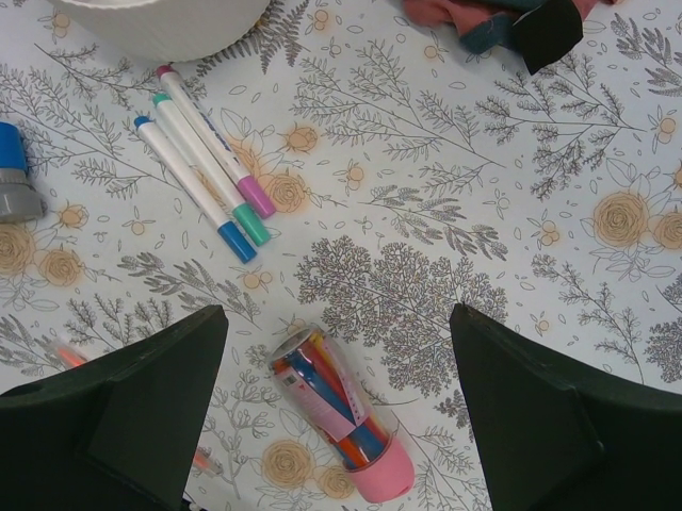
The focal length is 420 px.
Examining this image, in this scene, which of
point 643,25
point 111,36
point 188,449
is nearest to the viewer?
point 188,449

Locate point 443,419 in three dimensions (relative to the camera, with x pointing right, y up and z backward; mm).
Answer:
(76, -119, -311)

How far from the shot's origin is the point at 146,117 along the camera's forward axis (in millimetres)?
284

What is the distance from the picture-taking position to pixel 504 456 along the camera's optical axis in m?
0.10

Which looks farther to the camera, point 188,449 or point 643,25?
point 643,25

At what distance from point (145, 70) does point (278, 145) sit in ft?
0.34

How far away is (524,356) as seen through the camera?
95 mm

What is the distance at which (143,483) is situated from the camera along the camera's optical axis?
0.290ft

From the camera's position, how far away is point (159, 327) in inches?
11.98

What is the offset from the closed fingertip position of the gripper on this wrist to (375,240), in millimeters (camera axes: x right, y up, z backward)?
(26, 33, -149)

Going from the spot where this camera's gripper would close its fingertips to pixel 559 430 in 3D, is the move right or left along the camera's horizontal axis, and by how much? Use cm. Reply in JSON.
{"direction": "right", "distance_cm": 4.1}

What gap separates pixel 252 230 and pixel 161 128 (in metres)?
0.10

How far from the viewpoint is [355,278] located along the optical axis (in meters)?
0.30

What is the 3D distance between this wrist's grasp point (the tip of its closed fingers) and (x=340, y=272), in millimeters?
151

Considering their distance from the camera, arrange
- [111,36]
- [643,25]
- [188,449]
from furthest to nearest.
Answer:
[643,25] > [111,36] > [188,449]

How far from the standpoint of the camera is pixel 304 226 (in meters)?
0.30

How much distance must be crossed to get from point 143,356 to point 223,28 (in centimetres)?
21.3

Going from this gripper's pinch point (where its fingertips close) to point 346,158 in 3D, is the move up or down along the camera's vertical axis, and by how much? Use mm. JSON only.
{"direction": "up", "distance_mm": 90}

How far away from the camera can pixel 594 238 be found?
297 millimetres

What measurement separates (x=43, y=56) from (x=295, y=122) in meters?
0.18

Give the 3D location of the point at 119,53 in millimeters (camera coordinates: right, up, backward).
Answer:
(-153, 143, -286)

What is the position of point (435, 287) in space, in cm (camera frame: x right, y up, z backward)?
(6.7, -2.0, -30.1)

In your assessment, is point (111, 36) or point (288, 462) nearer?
point (111, 36)

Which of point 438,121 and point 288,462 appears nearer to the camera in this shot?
point 438,121

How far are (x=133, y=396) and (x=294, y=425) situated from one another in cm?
24.7

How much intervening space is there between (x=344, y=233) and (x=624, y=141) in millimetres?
207

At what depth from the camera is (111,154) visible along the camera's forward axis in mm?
292
